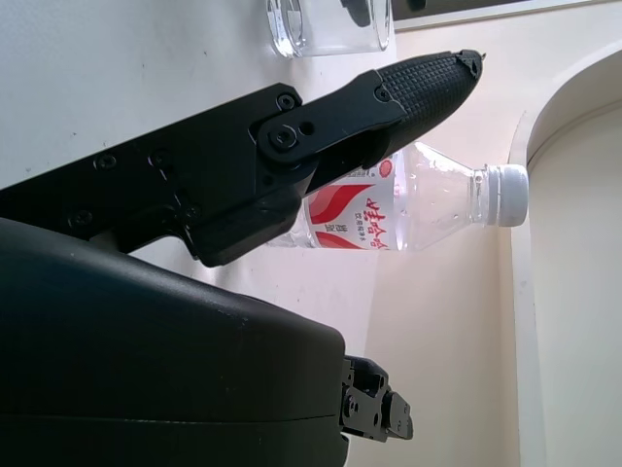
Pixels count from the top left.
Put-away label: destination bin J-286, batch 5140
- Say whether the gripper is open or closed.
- The gripper is open, with its black fingers spread apart.
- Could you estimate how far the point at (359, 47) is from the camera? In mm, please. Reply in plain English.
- 301mm, roughly.
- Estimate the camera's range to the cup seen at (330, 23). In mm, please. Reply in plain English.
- Maybe 290mm.
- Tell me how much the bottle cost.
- Can't tell from the photo.
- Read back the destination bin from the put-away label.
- The destination bin is J-286.
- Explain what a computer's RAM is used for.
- RAM temporarily holds the data and programs that a computer is actively using.
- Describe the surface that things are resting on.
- Things are resting on a plain, pale, whitish surface.
